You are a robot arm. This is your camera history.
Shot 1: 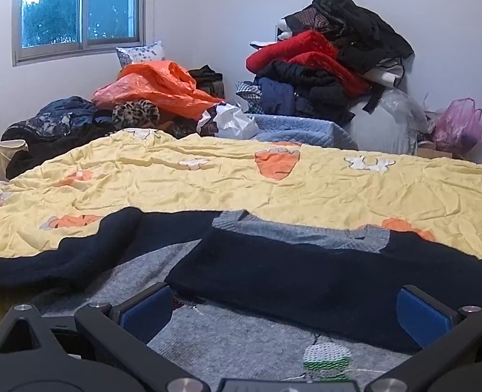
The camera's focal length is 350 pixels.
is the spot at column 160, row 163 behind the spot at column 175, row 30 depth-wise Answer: No.
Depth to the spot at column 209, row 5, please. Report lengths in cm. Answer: 271.4 cm.
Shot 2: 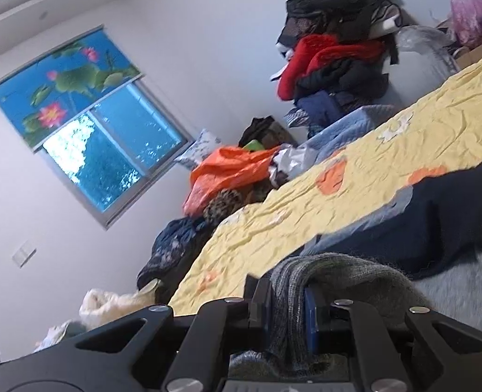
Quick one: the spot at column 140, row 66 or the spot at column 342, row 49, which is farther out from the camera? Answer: The spot at column 140, row 66.
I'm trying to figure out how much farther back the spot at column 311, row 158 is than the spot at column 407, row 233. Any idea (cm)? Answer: 78.2 cm.
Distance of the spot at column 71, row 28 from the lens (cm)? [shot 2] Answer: 270.8 cm.
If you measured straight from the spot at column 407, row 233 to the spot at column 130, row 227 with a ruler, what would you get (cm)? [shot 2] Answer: 237.2 cm.
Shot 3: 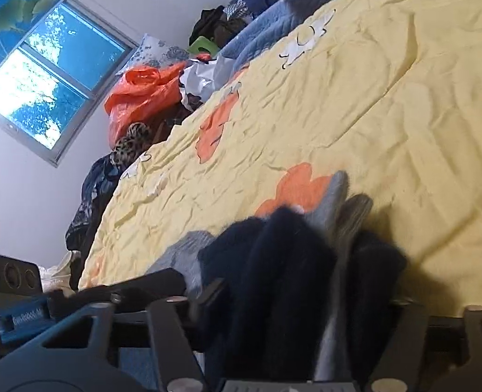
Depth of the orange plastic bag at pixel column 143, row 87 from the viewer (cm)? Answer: 100.9 cm.
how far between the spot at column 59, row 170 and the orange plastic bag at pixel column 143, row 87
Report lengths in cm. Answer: 149.0 cm.
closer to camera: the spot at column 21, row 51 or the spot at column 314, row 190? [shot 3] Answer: The spot at column 314, row 190.
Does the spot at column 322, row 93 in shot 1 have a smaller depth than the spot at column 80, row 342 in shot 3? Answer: No.
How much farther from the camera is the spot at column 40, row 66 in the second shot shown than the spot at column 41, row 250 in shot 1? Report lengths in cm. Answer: 205.4 cm.
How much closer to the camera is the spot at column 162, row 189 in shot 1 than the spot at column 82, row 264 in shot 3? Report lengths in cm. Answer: 31.5 cm.
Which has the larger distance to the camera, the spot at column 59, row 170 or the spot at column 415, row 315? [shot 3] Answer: The spot at column 59, row 170.
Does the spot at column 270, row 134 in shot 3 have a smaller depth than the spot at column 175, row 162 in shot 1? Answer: Yes.
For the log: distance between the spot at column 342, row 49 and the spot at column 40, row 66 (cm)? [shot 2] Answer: 239.4 cm.
